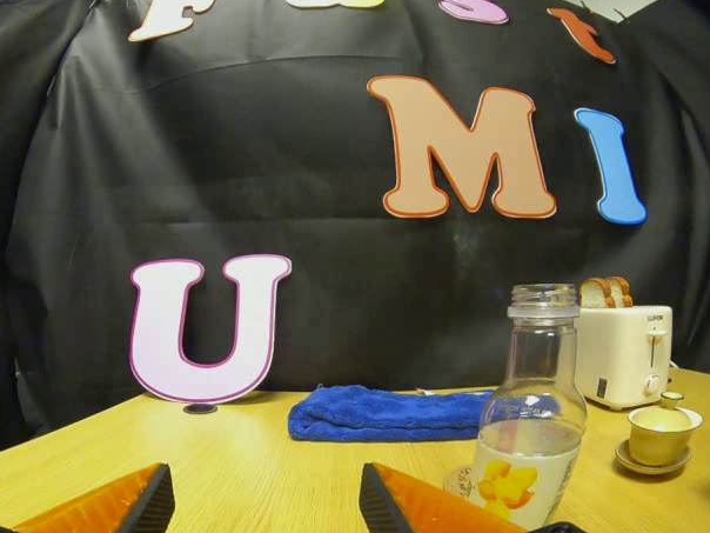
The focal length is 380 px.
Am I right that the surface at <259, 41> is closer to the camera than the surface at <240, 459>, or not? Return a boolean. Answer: false
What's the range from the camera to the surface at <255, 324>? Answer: 0.680 m
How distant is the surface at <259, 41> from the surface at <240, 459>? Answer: 0.917 m
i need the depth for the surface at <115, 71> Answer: 0.697 m
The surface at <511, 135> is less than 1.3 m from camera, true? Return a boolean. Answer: true
